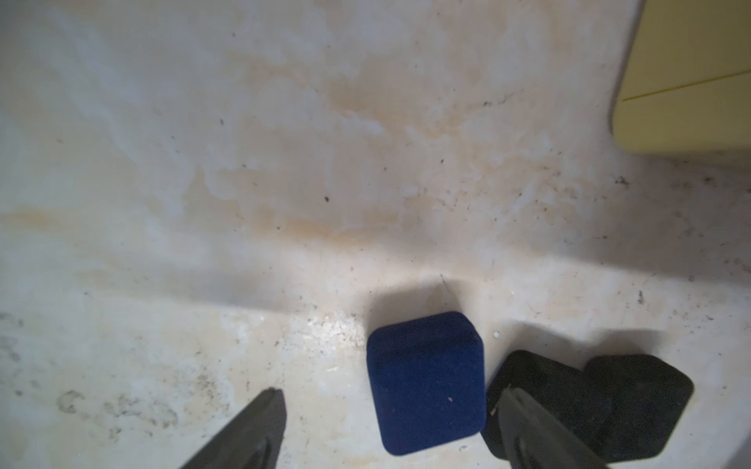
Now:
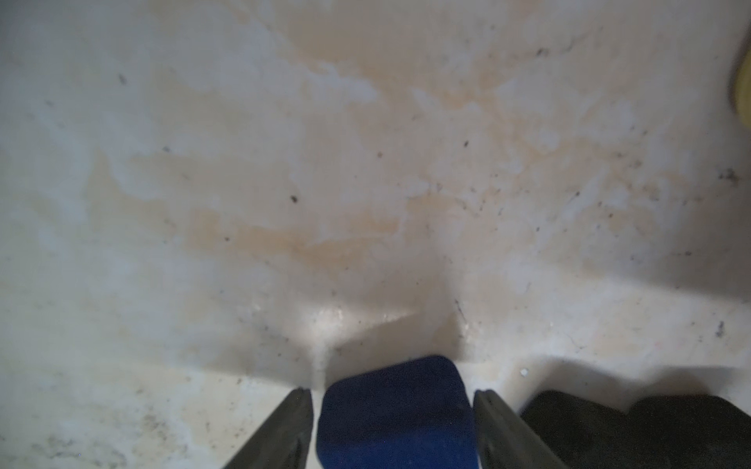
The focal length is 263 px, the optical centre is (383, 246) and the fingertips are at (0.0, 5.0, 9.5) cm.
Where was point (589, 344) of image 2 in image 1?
[543, 310]
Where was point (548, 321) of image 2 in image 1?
[510, 290]
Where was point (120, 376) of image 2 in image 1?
[185, 339]
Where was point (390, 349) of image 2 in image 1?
[392, 314]
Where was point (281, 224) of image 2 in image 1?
[317, 217]
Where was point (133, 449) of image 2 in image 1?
[185, 408]
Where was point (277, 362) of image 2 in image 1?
[307, 326]
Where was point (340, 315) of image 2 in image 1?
[356, 286]
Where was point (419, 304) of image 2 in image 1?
[414, 278]
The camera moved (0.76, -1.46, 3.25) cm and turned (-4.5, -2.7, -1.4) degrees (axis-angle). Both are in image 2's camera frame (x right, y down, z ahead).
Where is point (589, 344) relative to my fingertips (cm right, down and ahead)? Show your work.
Same point in image 1: (543, 310)
Lens distortion: small
Without the rotation = (543, 310) rotated by (4.5, 2.7, 1.4) degrees = (556, 294)
Parallax in y = 294 − 344 = -50 px
Pixels from centre = 294 − 246 = 48 px
Depth = (focal length × move down − pixels from centre × move ahead) / parallax = (263 × (-1.46) − 48 × 3.25) / (-50) = (-383.98 − 156) / (-50) = -539.98 / (-50) = 10.8 cm
Right of the camera ≈ 8.5 cm
Down from the camera ≈ 3.8 cm
From the fingertips = (right, down, depth) − fingertips = (8.5, 3.8, 10.8) − (0.0, 5.0, 9.5) = (8.5, -1.2, 1.3) cm
Would the fingertips close on that exact spot? no
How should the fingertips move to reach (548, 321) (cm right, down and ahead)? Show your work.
Same point in image 1: (510, 290)
Lens distortion: small
Without the rotation = (510, 290) rotated by (4.5, 2.7, 1.4) degrees = (523, 273)
Parallax in y = 273 − 321 = -48 px
Pixels from centre = 273 − 246 = 27 px
Depth = (focal length × move down − pixels from centre × move ahead) / parallax = (263 × (-1.46) − 27 × 3.25) / (-48) = (-383.98 − 87.75) / (-48) = -471.73 / (-48) = 9.8 cm
Right of the camera ≈ 6.2 cm
Down from the camera ≈ 2.6 cm
From the fingertips = (right, down, depth) − fingertips = (6.2, 2.6, 9.8) − (0.0, 5.0, 9.5) = (6.2, -2.4, 0.3) cm
Would the fingertips close on that exact spot? no
